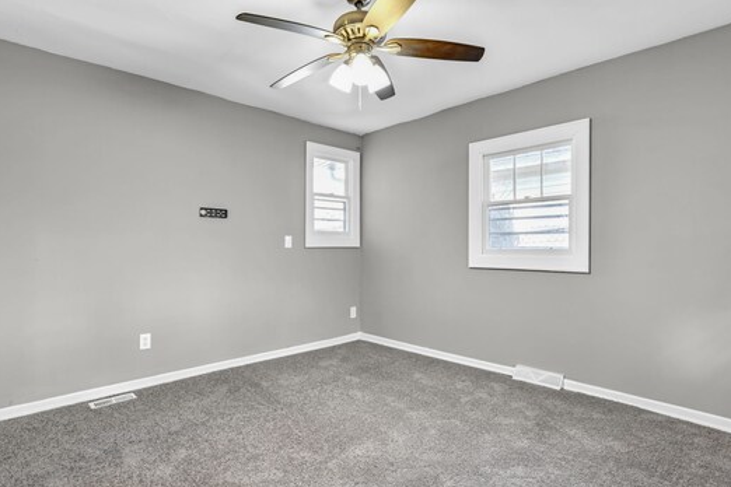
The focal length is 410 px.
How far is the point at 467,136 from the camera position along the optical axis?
12.9 feet

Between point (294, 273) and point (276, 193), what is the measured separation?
2.82 ft

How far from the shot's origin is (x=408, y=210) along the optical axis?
4455mm

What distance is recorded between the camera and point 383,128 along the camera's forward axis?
4.72 meters

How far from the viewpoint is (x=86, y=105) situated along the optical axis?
10.0ft

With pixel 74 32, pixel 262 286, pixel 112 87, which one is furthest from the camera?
pixel 262 286

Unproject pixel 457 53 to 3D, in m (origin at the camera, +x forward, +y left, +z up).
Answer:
(2.18, -0.49, 1.01)

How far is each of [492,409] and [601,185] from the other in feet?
6.07

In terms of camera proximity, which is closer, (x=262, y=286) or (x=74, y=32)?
(x=74, y=32)

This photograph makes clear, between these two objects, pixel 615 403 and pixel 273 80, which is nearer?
pixel 615 403

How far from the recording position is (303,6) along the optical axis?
2359 millimetres

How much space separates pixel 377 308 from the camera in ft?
15.5

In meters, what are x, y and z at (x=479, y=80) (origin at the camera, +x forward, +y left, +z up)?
(3.40, -0.95, 1.35)

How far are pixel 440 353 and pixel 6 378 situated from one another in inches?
137

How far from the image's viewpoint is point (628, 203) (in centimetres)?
294

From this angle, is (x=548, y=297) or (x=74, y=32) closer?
(x=74, y=32)

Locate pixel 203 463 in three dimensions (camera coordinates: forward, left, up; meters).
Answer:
(2.10, 0.85, -1.16)

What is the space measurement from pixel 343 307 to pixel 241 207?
167cm

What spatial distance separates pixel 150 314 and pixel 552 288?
10.9ft

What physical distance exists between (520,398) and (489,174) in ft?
6.47

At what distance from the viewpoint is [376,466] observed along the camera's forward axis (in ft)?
6.81

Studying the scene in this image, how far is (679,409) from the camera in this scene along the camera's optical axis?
2.67 meters

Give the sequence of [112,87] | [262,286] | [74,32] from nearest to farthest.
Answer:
1. [74,32]
2. [112,87]
3. [262,286]
